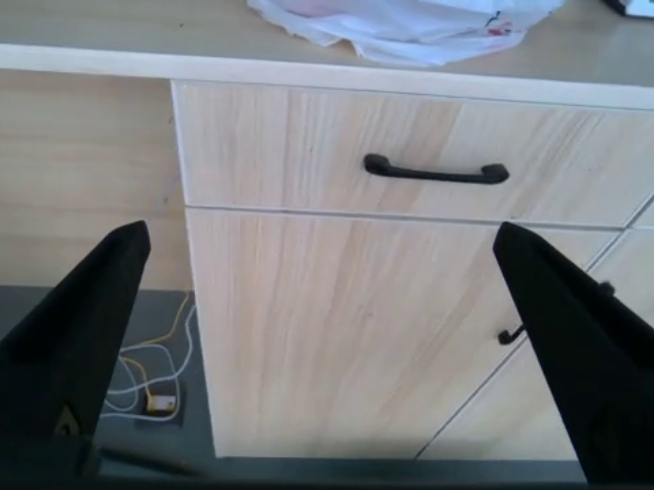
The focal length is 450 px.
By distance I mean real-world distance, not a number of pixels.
Distance of the point at (643, 189) relative to the point at (334, 225)? -> 11.5 inches
What depth would a depth sensor at the camera report for the point at (288, 343)? -> 24.6 inches
I'd like the distance from the camera to the point at (142, 106). -> 34.0 inches
Camera-to-point at (25, 25) range? -> 12.6 inches
Say the depth of the point at (643, 189). -> 18.0 inches
In three-dimensional space, how far apart are the point at (402, 199) and the point at (25, 25)? -> 13.2 inches
